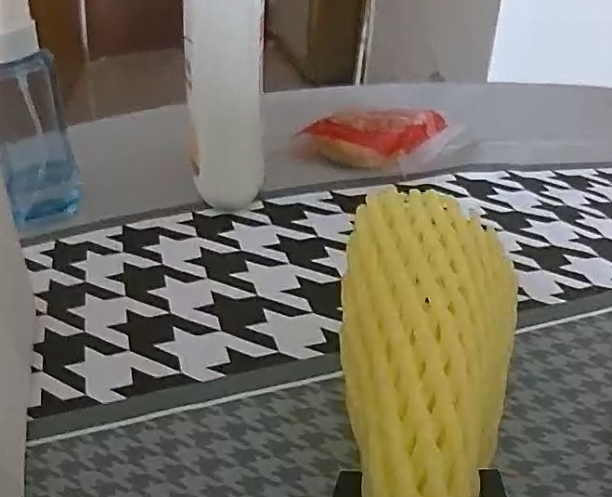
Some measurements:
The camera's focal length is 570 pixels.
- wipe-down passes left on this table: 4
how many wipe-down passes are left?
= There are 4 passes left.
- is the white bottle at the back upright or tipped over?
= It's standing upright.
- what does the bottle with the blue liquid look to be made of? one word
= Plastic
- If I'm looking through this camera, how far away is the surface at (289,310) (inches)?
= 8.8
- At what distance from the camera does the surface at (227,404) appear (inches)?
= 7.2
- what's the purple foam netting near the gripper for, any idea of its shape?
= The netting is yellow, not purple, and it's a tube-like sleeve that's wider toward the top.
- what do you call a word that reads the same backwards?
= a palindrome
